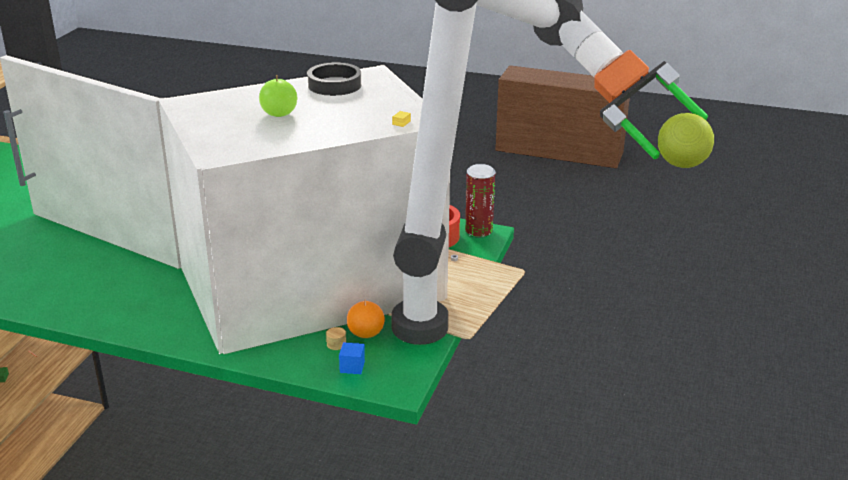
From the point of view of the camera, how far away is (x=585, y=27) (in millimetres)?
1469

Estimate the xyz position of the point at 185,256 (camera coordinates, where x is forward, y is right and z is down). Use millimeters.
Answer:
(1740, -412, 28)

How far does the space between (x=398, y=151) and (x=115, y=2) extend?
15.191ft

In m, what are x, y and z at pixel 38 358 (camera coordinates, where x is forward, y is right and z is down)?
(2.770, -1.060, 0.326)

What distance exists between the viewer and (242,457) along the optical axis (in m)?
2.749

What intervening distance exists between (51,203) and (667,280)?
88.43 inches

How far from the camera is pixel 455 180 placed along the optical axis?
13.734ft

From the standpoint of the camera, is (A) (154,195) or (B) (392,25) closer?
(A) (154,195)

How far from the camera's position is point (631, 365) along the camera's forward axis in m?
3.111

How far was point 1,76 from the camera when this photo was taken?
232.4 cm

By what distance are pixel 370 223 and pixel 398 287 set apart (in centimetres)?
14.1

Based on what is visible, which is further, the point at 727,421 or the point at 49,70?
the point at 727,421

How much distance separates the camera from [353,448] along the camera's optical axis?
278.2cm

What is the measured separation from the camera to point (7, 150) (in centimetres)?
224.8

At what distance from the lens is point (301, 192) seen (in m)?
1.520

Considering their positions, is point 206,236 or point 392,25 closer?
point 206,236

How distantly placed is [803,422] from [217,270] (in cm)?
200.9

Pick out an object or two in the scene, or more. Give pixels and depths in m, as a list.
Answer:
- cylinder (335, 338): 1.604 m
